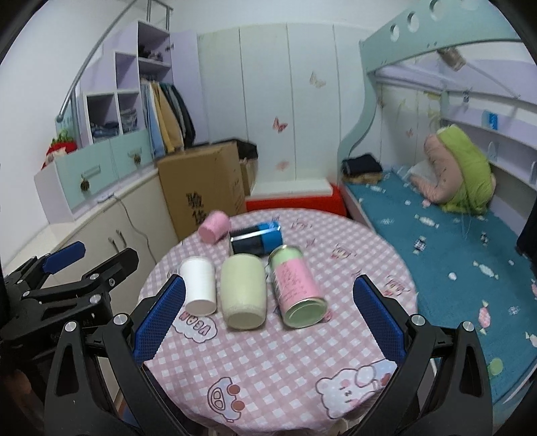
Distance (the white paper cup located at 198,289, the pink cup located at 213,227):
21.3 cm.
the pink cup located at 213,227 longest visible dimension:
9.4 cm.
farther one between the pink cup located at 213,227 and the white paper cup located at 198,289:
The pink cup.
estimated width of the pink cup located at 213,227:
6.5 cm.
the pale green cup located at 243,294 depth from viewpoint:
27.9 cm.
